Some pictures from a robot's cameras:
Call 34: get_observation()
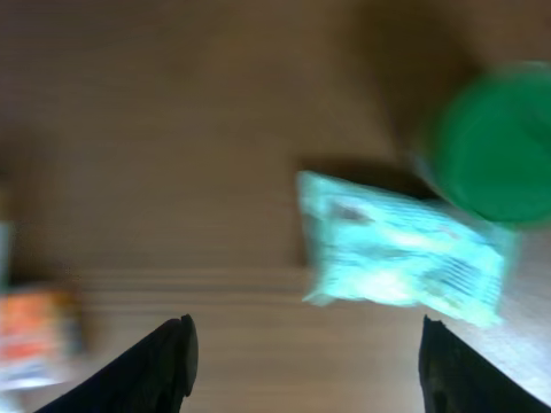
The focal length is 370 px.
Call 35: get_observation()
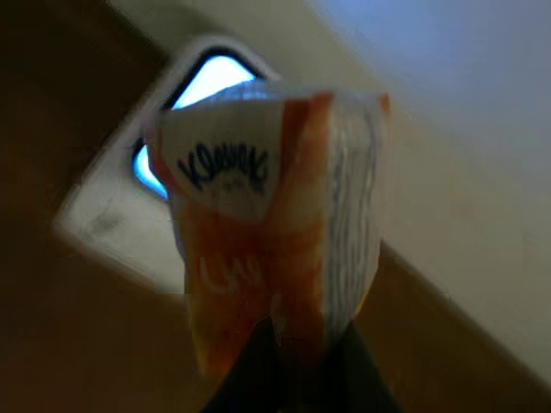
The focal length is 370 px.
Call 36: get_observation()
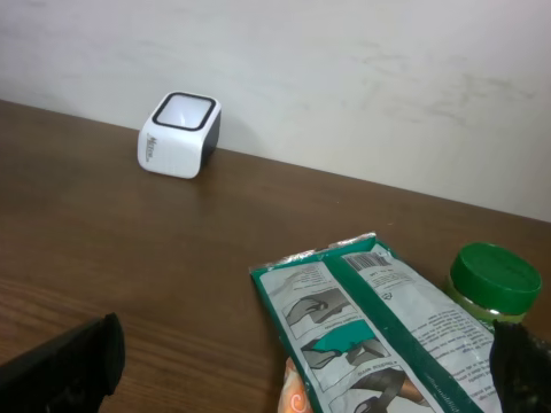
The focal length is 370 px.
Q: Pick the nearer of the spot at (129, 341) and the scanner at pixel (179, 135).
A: the spot at (129, 341)
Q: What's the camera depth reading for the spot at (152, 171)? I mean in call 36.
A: 53.6 cm
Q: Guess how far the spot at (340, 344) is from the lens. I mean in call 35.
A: 7.8 cm
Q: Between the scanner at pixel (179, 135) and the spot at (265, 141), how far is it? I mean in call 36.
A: 16.3 cm
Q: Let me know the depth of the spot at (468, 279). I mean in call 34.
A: 22.5 cm
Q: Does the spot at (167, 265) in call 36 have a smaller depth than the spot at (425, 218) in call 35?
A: no
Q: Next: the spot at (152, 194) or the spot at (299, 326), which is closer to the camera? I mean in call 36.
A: the spot at (299, 326)
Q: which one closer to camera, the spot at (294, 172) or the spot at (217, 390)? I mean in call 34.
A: the spot at (294, 172)
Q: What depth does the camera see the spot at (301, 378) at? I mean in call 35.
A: 7.7 cm
